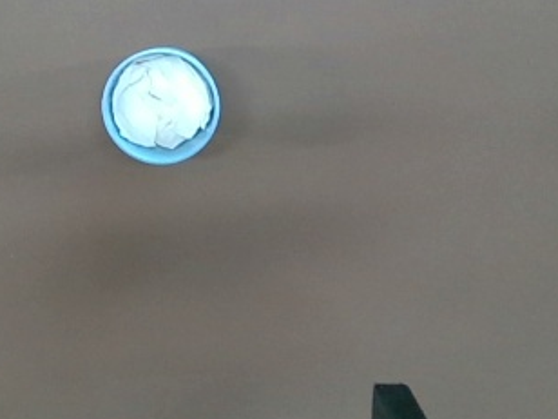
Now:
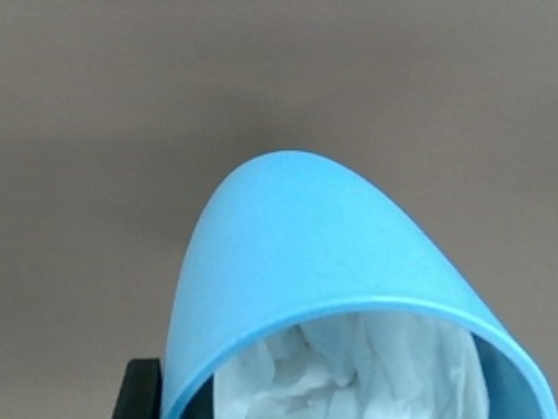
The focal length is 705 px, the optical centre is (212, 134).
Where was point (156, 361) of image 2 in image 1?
on the gripper
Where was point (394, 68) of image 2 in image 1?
[438, 50]
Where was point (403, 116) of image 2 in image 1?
[447, 79]
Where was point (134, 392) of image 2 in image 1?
on the gripper
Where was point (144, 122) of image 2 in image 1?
[296, 96]
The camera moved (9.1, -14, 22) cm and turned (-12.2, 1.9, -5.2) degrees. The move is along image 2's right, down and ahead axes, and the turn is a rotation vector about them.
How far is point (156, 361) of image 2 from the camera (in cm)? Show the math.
Match in image 1: it moves with the camera, so can't triangulate
Estimated depth ≈ 15.8 cm
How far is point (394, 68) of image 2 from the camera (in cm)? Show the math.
Match in image 1: (438, 50)
Lens distortion: small
Without the rotation = (438, 50) rotated by (12.2, -1.9, 5.2) degrees = (436, -86)
Parallax in y = -86 - 68 = -154 px
Pixels from centre = -86 - 134 = -220 px
Depth = (focal length * move down - pixels from centre * move ahead) / parallax = (705 * (-14) - (-220) * 22) / (-154) = (-9870 - (-4840)) / (-154) = -5030 / (-154) = 32.7 cm
